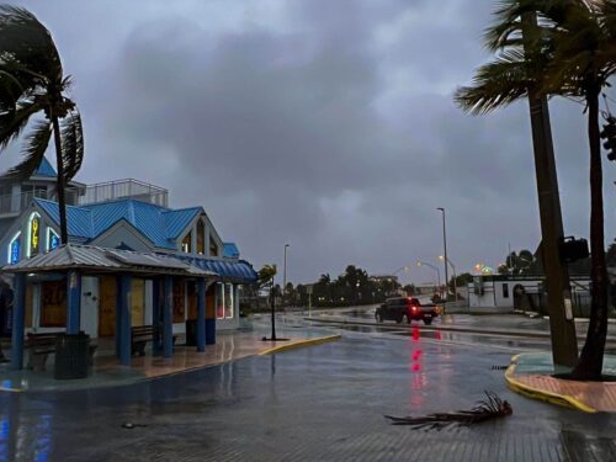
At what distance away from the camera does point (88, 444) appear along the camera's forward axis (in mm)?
6909

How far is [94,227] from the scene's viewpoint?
25353 millimetres

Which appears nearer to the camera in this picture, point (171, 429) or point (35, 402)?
point (171, 429)

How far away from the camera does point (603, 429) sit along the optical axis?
8.00m

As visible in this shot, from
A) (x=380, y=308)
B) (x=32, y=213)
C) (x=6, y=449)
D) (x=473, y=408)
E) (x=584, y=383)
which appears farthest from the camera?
(x=380, y=308)

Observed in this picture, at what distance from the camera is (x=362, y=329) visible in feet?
117

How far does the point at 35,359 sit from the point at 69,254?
9.78 ft

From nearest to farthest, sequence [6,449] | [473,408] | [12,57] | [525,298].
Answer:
[6,449]
[473,408]
[12,57]
[525,298]

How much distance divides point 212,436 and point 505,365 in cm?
1037

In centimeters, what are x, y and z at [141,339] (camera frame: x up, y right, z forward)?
(-334, -514, 1736)

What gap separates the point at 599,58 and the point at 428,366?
827 cm

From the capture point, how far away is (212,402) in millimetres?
10039

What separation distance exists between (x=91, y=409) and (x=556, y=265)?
10.3 meters

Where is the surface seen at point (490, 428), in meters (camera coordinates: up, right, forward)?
(-2.66, 2.44, 8.05)

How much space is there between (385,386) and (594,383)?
149 inches

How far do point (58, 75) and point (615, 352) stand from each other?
19082 millimetres

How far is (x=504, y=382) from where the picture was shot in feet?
40.7

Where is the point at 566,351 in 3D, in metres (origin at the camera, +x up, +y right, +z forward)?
(-2.73, 5.78, 13.67)

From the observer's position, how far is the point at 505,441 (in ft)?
24.0

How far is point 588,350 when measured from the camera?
1170 cm

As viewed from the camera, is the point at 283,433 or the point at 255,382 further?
the point at 255,382

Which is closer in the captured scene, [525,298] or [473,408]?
[473,408]

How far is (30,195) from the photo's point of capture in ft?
106
